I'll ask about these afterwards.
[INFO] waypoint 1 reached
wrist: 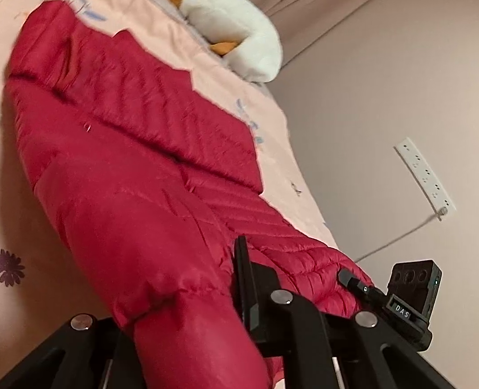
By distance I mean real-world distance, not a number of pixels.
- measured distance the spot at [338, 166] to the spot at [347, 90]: 17.6 in
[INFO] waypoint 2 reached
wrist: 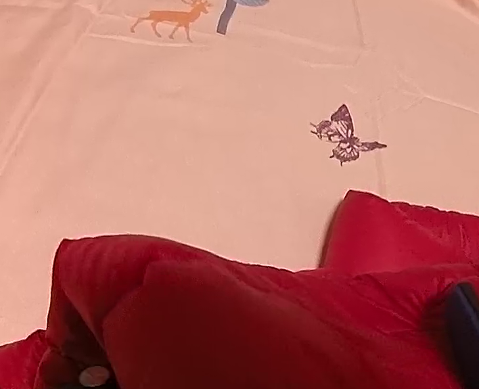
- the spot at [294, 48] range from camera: 13.8 in
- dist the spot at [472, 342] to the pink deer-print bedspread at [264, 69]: 11.0 in
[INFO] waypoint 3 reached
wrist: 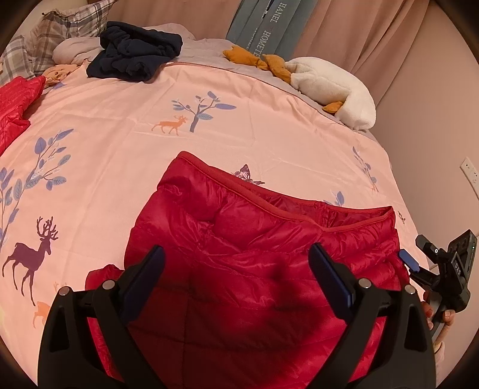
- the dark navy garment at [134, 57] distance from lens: 13.9 in
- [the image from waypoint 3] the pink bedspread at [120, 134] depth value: 10.5 in
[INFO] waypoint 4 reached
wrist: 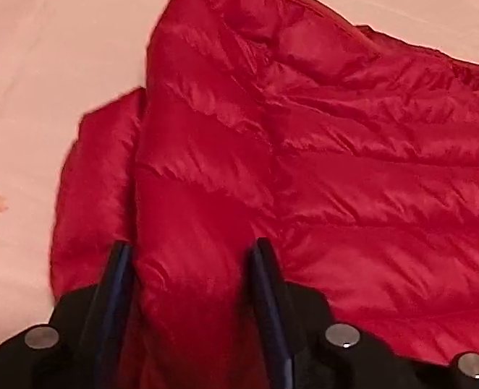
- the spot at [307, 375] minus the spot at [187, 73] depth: -3.4 in
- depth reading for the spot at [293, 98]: 7.7 in
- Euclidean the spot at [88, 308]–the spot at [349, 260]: 3.2 in
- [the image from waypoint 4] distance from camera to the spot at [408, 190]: 6.2 in
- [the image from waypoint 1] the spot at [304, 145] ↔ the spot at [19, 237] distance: 55.7 in
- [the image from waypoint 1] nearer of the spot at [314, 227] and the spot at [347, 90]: the spot at [314, 227]
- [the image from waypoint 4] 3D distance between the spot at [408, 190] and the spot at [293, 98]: 2.7 in
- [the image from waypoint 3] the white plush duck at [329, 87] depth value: 23.3 in
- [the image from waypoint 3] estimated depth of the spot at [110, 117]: 11.3 in
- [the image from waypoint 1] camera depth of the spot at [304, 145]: 56.5 in
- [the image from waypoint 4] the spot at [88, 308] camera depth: 3.5 in
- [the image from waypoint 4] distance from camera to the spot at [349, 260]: 5.4 in
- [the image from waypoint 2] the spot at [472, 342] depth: 3.3 in
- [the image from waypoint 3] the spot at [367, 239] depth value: 8.0 in
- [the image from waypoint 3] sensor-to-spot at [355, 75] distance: 37.2 in
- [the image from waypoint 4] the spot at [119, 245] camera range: 4.3 in
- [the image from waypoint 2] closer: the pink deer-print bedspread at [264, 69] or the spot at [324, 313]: the spot at [324, 313]
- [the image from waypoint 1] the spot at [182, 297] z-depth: 2.6 in
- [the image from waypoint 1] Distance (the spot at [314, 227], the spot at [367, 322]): 27.3 in
